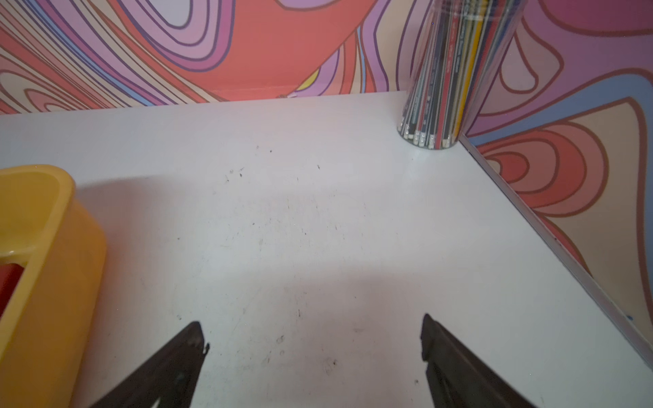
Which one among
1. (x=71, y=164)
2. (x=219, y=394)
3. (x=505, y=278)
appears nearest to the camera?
(x=219, y=394)

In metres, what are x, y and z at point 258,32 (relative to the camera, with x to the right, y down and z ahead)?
(-0.091, -0.241, 0.344)

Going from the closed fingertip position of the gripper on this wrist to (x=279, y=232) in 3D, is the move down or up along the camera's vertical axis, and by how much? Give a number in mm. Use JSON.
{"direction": "up", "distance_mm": 25}

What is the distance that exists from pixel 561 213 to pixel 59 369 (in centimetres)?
43.6

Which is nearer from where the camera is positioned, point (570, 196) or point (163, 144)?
point (570, 196)

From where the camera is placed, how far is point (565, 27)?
229mm

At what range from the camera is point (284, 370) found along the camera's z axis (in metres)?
0.154

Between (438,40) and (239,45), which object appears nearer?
(438,40)

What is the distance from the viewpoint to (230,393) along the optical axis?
146mm

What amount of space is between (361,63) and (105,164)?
40.8cm

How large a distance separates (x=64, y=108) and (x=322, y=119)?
0.438 metres

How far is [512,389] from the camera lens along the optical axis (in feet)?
0.217

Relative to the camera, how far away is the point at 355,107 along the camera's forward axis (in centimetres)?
38.3

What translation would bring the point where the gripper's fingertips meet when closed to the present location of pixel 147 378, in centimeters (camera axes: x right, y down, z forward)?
(-4.7, -0.7, -3.4)

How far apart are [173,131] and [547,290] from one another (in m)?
0.459

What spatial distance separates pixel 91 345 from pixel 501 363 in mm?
287

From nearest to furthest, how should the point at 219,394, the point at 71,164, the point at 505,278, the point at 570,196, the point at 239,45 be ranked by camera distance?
the point at 219,394
the point at 505,278
the point at 570,196
the point at 71,164
the point at 239,45

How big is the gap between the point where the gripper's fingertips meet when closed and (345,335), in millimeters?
84

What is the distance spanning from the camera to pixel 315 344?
0.163 m

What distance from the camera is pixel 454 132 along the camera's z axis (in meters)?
0.297

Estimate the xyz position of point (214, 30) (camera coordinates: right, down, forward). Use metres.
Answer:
(-0.153, -0.238, 0.337)

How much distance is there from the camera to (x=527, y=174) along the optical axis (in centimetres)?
27.3

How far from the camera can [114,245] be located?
211 millimetres

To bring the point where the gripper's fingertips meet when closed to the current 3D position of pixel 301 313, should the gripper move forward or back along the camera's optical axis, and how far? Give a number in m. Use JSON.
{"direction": "forward", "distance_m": 0.082}

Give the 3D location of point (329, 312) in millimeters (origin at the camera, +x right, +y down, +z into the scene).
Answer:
(8, 79, 177)

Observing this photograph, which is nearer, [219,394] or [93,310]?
[219,394]

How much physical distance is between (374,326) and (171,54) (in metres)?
0.441
